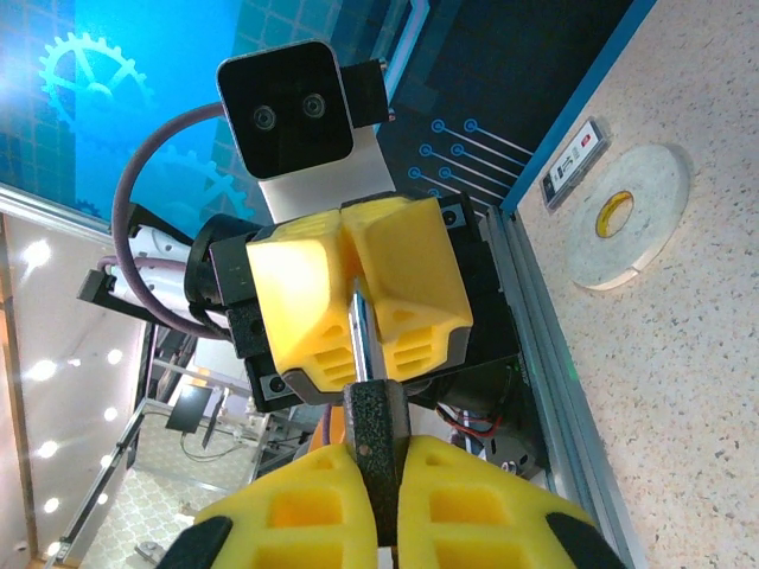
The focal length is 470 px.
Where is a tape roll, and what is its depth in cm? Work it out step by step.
Position in the image: (644, 186)
Edges: (582, 286), (671, 151)
Size in the image = √((671 − 582)² + (286 − 151)²) = 162 px
Actual size ≈ 11.9 cm
Depth = focal length × actual size / size in the image = 470 × 11.9 / 162 = 34.5 cm
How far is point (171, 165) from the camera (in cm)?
67.7
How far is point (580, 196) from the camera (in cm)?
45.8
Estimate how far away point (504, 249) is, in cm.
58.9
